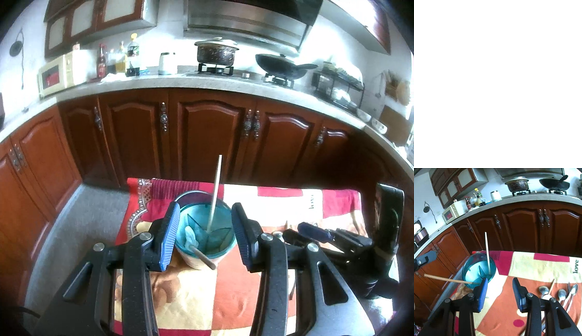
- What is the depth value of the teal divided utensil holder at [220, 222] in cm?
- 28.9 cm
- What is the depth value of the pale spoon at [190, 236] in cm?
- 27.8 cm
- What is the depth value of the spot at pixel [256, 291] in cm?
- 25.2 cm
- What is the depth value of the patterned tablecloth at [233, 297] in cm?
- 24.5 cm
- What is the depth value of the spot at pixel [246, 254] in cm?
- 7.5 cm
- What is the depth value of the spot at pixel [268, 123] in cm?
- 70.8 cm
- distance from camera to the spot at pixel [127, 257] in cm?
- 6.3 cm
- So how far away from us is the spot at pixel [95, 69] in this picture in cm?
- 87.7 cm
